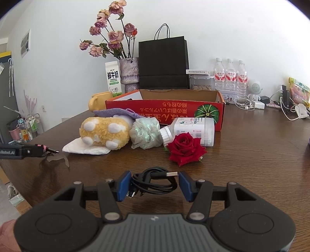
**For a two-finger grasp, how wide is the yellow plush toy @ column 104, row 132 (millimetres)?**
56 mm

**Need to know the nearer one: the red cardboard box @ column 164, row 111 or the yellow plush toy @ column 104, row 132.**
the yellow plush toy

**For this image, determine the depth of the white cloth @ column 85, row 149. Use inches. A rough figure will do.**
10 in

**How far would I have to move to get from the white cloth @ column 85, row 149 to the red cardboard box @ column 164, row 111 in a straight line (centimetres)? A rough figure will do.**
20 cm

